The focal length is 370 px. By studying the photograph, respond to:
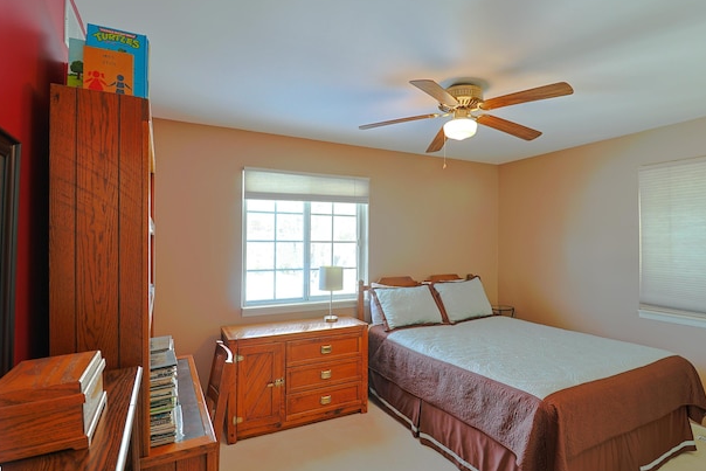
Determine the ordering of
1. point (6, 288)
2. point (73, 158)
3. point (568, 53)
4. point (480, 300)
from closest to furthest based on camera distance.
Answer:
point (6, 288), point (73, 158), point (568, 53), point (480, 300)

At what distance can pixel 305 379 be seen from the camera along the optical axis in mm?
2922

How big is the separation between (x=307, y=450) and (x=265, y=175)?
86.3 inches

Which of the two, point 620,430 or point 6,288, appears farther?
point 620,430

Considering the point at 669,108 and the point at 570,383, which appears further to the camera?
the point at 669,108

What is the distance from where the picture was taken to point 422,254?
4.13 meters

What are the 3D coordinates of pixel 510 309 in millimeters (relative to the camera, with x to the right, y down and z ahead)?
(1856, 868, 4374)

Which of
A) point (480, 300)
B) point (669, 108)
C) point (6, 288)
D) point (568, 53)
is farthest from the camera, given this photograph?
point (480, 300)

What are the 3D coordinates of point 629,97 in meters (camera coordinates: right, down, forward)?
(1.83, -0.91, 2.43)

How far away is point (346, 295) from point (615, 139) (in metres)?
2.91

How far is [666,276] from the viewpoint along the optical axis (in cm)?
303

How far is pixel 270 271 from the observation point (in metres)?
3.42

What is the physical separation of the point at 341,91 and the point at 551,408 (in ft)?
7.11

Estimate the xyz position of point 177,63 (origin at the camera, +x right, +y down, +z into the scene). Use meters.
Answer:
(-0.95, -0.93, 2.03)

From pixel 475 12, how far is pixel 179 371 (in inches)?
94.3

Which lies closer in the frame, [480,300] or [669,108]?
[669,108]

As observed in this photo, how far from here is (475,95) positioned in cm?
218

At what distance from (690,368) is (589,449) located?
1.13 metres

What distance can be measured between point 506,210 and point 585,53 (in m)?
2.87

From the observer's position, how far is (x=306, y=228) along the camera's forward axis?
141 inches

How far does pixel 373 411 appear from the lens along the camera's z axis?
3.13 m

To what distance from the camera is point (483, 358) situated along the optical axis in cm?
256

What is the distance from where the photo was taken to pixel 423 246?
414 cm
